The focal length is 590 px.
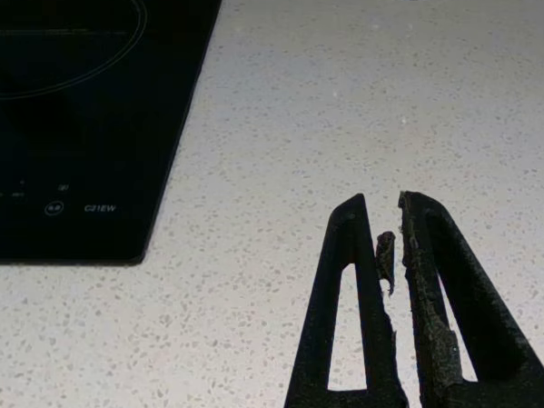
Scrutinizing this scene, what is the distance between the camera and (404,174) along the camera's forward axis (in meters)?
0.387

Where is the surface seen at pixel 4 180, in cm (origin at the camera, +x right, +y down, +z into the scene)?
(-17.9, -1.5, 42.3)

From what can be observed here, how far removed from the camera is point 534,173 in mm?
374

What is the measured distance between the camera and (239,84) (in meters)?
0.472

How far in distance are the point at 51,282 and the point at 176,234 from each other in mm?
77

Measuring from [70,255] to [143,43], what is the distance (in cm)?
22.3

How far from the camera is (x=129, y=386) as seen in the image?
312 millimetres

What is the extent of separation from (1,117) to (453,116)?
0.337 meters

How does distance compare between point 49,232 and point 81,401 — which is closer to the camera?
point 81,401

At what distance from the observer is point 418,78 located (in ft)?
1.491

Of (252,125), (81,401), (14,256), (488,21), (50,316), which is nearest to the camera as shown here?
(81,401)

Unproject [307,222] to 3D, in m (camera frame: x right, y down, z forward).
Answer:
(0.023, 0.012, 0.370)

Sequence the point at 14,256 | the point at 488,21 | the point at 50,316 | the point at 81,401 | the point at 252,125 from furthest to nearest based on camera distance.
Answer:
the point at 488,21 > the point at 252,125 > the point at 14,256 > the point at 50,316 > the point at 81,401

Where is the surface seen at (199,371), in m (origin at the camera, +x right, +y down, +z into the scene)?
(-0.037, 0.088, 0.312)

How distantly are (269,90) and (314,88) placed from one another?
3.5 cm

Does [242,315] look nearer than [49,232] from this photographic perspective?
Yes

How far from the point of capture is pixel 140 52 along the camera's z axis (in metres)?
0.510

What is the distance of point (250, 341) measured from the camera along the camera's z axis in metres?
0.320

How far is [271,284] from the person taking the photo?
342mm

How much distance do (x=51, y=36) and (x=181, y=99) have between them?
15.5 cm

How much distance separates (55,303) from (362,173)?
0.204m

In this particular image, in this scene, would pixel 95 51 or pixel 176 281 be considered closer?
pixel 176 281

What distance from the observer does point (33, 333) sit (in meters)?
0.342
